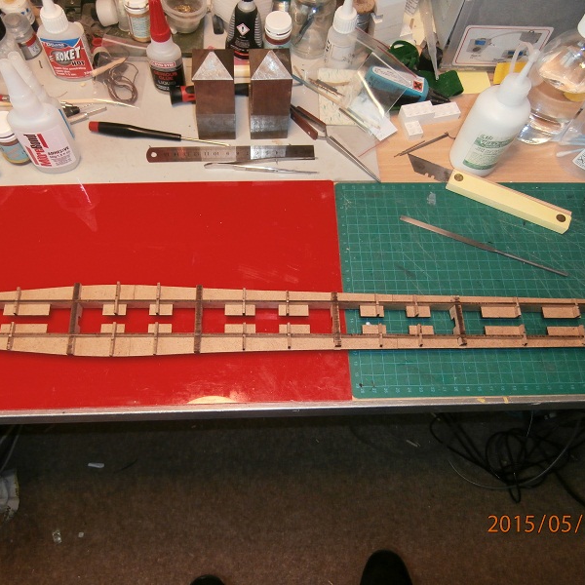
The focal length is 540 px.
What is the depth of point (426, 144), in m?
0.560
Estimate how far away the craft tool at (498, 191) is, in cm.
53.9
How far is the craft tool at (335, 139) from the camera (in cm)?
55.1
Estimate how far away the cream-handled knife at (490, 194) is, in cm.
53.9
